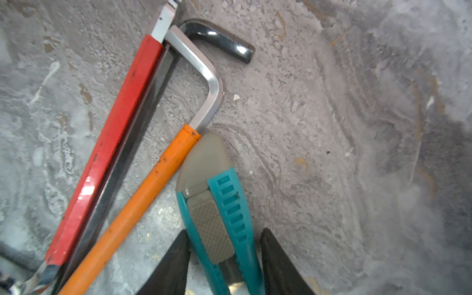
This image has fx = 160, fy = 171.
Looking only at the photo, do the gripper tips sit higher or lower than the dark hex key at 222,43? lower
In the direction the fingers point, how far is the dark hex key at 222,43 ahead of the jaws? 1.6 inches
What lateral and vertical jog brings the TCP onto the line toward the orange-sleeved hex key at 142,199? left 1.6 inches and up 1.0 inches
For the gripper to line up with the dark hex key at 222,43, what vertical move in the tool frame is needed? up 3.7 inches
